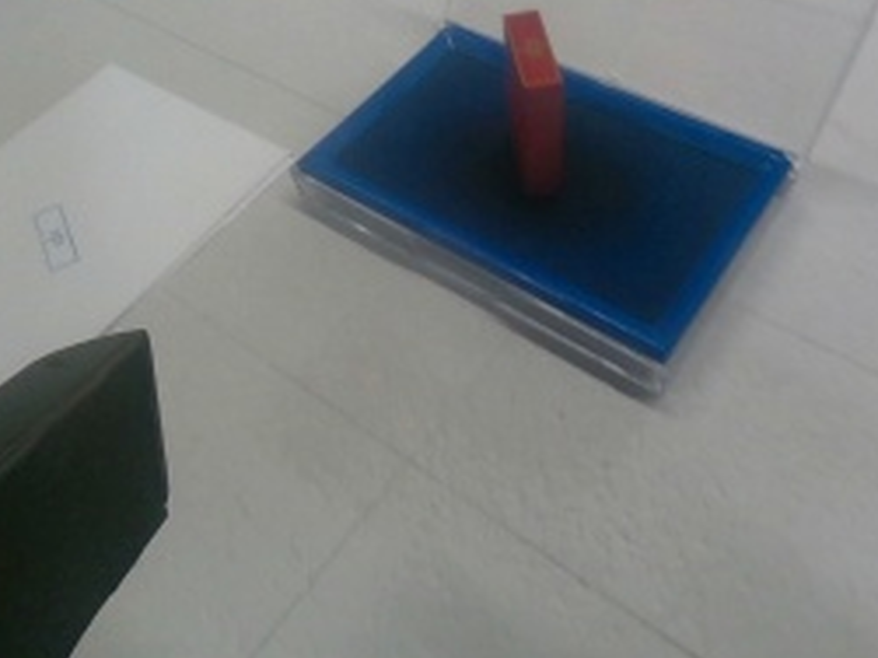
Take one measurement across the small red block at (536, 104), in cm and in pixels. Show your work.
Physical span ≈ 5.1 cm
Endpoints: (531, 11), (542, 193)
Apparent span = sqrt((542 - 531)^2 + (193 - 11)^2) = 182 px
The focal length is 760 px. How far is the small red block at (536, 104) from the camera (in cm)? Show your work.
Distance from the camera = focal length * physical span / apparent span = 760 * 5.1 / 182 = 21.3 cm
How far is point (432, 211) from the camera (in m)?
0.230
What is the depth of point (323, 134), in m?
0.252
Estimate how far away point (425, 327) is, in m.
0.226
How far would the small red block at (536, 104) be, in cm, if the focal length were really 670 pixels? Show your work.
Distance from the camera = focal length * physical span / apparent span = 670 * 5.1 / 182 = 18.8 cm
